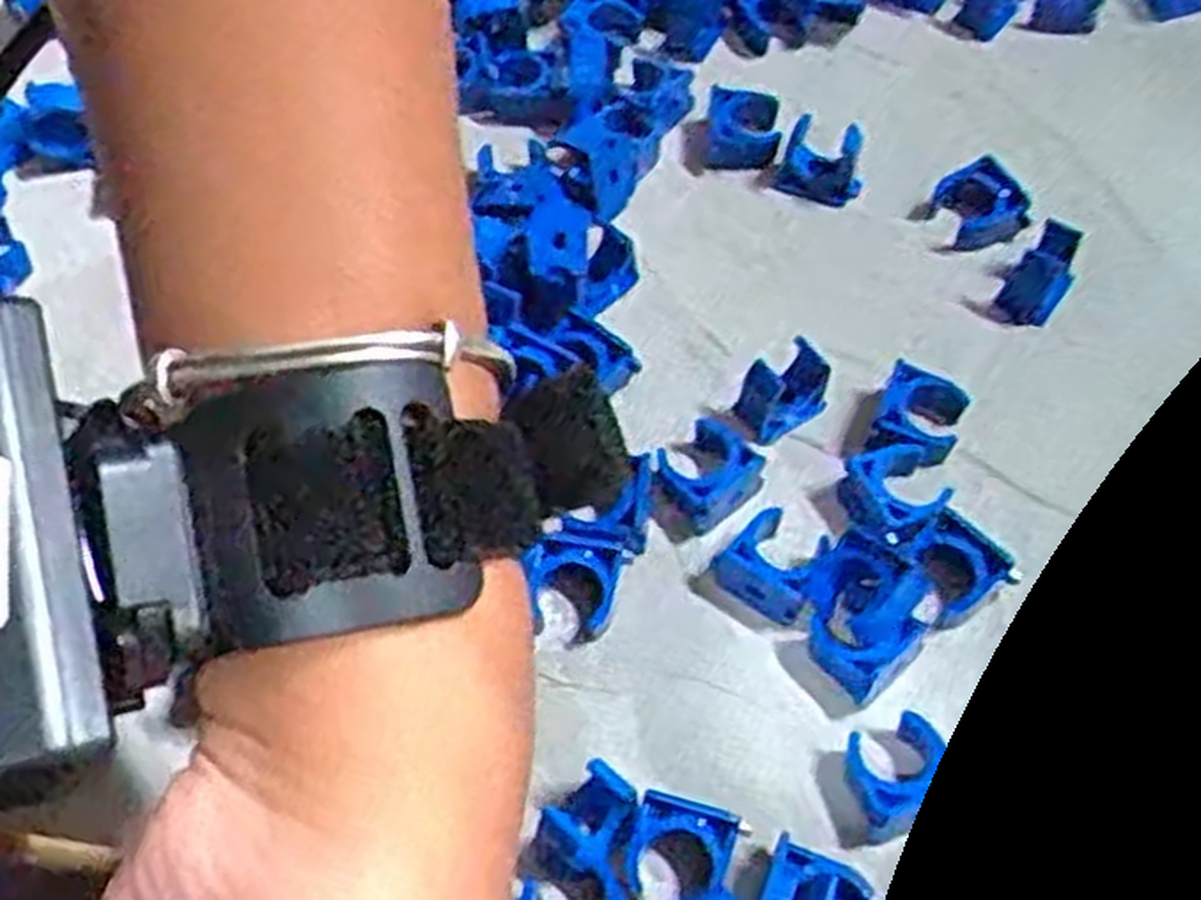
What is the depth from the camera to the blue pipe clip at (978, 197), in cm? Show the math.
Edges: (949, 248), (1025, 192)
True size across the view: about 3.3 cm
Size in the image = sqrt((1025 - 949)^2 + (248 - 192)^2) = 94 px
Focal length: about 1270 px
Depth = focal length * true size / size in the image = 1270 * 3.3 / 94 = 44.6 cm
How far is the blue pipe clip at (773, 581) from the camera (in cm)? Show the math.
Edges: (714, 555), (804, 613)
True size across the view: about 3.1 cm
Size in the image = sqrt((804 - 714)^2 + (613 - 555)^2) = 107 px
Depth = focal length * true size / size in the image = 1270 * 3.1 / 107 = 36.8 cm
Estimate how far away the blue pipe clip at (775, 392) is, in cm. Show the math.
Edges: (736, 418), (828, 363)
True size across the view: about 3.4 cm
Size in the image = sqrt((828 - 736)^2 + (418 - 363)^2) = 107 px
Depth = focal length * true size / size in the image = 1270 * 3.4 / 107 = 40.4 cm
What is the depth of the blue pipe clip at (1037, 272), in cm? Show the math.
Edges: (1073, 228), (1008, 323)
True size across the view: about 3.8 cm
Size in the image = sqrt((1073 - 1008)^2 + (323 - 228)^2) = 115 px
Depth = focal length * true size / size in the image = 1270 * 3.8 / 115 = 42.0 cm
